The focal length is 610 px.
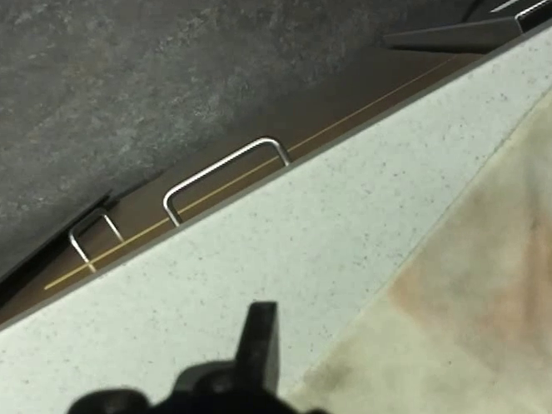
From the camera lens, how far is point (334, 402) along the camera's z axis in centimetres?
41.4

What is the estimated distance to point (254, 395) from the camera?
111 mm

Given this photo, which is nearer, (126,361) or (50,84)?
(126,361)

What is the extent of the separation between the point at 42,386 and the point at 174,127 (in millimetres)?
942

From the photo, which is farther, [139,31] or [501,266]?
[139,31]

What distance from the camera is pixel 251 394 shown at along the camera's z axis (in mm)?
112

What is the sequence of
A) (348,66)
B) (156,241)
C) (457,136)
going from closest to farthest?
(457,136) → (156,241) → (348,66)

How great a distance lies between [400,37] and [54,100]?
29.81 inches

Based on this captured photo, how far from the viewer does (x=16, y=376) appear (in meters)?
0.417

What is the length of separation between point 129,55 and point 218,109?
20.5cm

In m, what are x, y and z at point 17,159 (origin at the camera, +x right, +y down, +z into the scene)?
(-0.551, -0.099, 1.361)

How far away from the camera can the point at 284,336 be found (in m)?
0.403

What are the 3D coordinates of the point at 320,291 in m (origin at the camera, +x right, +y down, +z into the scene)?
(0.029, 0.056, 0.394)

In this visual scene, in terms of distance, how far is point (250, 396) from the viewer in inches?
4.37

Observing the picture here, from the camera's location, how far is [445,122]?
362mm

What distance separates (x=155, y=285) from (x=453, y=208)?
0.641 feet

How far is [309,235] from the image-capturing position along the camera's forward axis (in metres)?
0.385

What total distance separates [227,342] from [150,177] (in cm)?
98.4

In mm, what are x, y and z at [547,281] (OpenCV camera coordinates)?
(176, 48, 382)

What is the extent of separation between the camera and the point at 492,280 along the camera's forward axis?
384 millimetres

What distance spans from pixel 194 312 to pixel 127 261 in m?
0.054

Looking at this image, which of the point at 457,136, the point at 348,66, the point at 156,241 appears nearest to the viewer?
the point at 457,136

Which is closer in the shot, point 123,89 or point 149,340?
point 149,340
